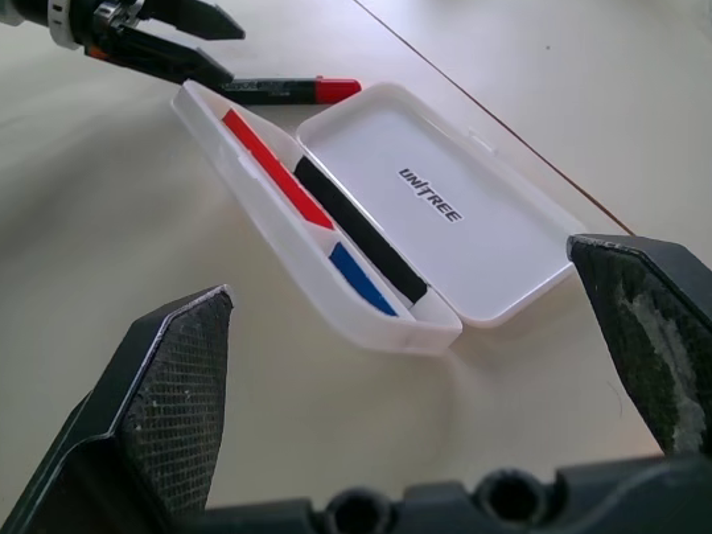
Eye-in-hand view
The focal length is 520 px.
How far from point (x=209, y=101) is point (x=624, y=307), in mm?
255
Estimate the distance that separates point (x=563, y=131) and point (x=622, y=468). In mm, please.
364
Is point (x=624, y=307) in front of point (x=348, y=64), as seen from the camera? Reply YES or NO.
YES
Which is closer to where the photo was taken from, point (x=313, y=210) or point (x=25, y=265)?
point (x=313, y=210)
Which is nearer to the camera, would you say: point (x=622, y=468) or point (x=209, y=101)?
point (x=622, y=468)
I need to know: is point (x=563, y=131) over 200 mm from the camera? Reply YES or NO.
YES
